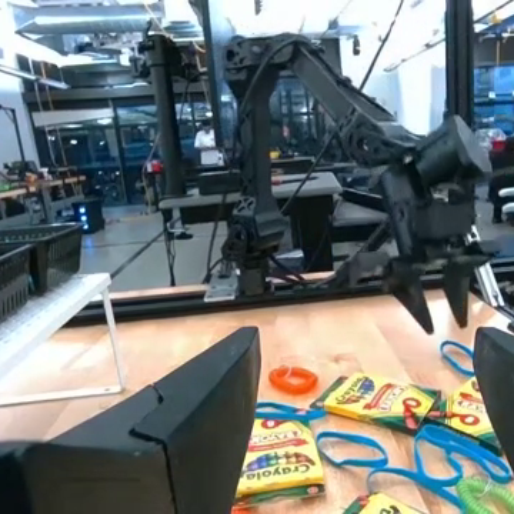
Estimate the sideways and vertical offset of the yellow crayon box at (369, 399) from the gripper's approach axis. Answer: Right 3.1 cm / down 22.8 cm
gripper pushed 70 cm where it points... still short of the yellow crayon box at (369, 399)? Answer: No
